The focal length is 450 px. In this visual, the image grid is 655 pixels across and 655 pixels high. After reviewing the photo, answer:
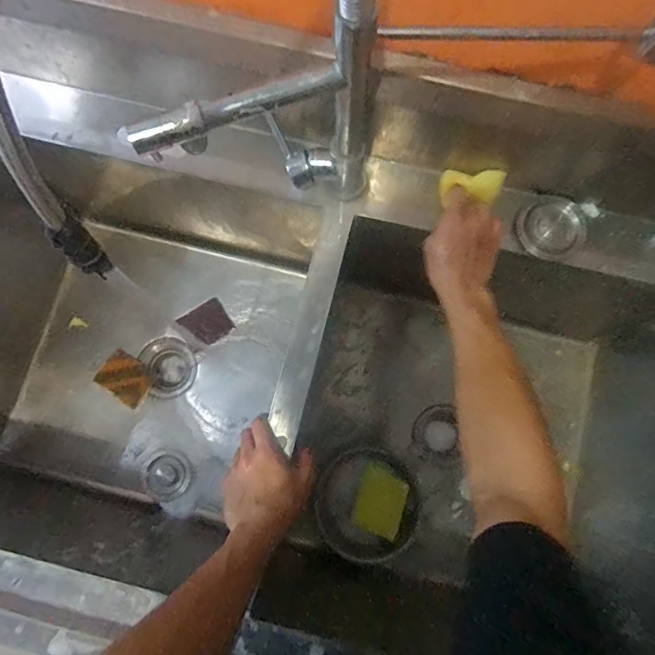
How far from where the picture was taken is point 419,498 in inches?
29.89

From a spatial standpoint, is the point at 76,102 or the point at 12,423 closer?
the point at 76,102

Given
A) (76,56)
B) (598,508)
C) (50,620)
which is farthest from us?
(598,508)

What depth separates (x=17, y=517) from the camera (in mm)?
724

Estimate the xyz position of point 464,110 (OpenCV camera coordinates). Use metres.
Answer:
(0.150, -0.237, 0.488)

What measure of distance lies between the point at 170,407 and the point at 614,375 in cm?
79.9

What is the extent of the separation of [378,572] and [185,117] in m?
0.687

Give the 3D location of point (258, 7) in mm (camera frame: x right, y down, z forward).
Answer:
(-76, -351, 490)

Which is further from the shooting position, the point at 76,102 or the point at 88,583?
the point at 76,102

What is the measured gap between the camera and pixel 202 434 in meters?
0.828

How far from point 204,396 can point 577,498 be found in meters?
0.694

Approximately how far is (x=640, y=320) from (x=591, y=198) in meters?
0.297

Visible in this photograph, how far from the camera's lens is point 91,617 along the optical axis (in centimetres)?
49.1

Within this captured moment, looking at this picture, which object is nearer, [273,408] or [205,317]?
[273,408]

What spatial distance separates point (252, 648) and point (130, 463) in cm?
42.3

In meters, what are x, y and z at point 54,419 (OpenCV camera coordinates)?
(-0.493, 0.167, 0.808)

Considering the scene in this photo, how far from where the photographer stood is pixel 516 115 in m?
0.471

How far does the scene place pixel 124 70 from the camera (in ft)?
2.079

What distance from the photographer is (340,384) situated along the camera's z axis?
0.843 meters

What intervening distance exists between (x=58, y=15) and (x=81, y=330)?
51.4cm

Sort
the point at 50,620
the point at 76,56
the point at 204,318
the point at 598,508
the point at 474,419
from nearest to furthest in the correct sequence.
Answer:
the point at 474,419, the point at 50,620, the point at 76,56, the point at 598,508, the point at 204,318

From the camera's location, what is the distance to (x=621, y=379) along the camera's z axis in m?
0.761

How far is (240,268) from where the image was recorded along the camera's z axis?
34.41 inches
